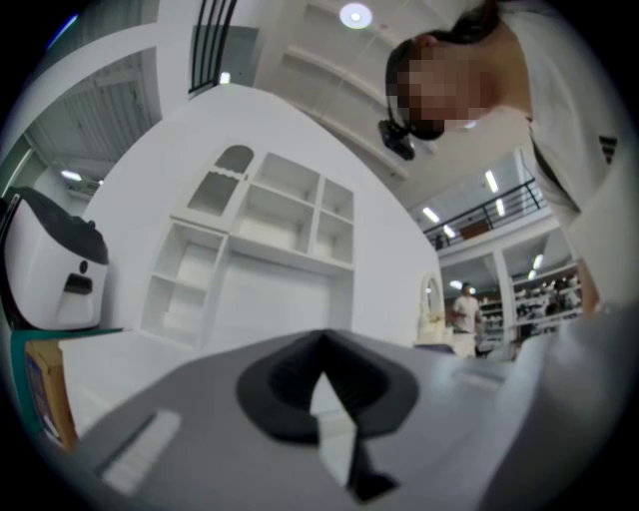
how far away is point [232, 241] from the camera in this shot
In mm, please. Estimated at 653 millimetres.
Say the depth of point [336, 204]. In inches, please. Somewhere near 46.9 inches.
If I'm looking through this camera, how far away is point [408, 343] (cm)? It's 124.4 centimetres away.
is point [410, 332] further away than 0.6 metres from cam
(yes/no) Yes
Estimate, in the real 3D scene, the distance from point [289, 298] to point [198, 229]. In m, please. About 0.604 metres apart.
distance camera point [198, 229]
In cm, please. 53.3 centimetres.
